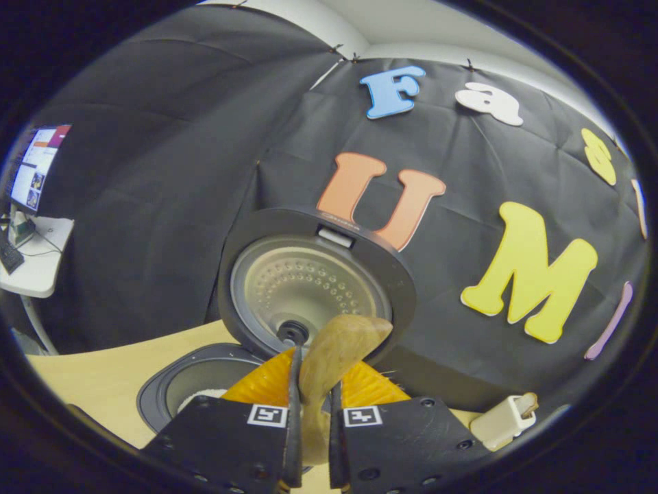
Along the camera's viewing axis, the surface at (454, 379) is 0.395 metres out.
Between the surface at (486, 339) and the surface at (410, 228), the distance is 0.361 metres.
Along the camera's viewing axis, the surface at (410, 228) is 0.529 metres out.
The camera sees the surface at (387, 372) at a depth of 0.479 metres.
The depth at the surface at (433, 359) is 0.432 metres.
The distance between the lens and the surface at (356, 154) is 0.644 metres.
The image puts the surface at (249, 267) at a depth of 0.197 metres.
